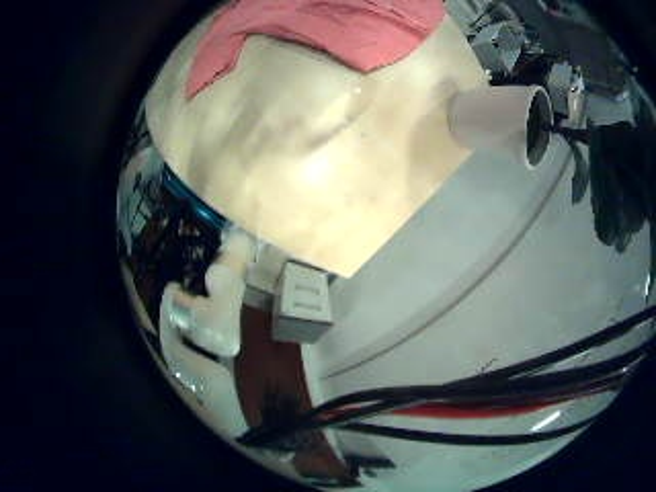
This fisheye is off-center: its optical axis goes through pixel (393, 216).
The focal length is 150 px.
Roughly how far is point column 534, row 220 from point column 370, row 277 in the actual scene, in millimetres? Approximately 1046 mm.
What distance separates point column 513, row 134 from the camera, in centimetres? Approximately 20.7 cm.
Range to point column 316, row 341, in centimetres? Approximately 101.3 cm.
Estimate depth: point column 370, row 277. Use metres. Approximately 1.041 m.
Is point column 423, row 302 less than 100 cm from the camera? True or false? True.
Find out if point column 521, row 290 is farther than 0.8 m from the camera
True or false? False.
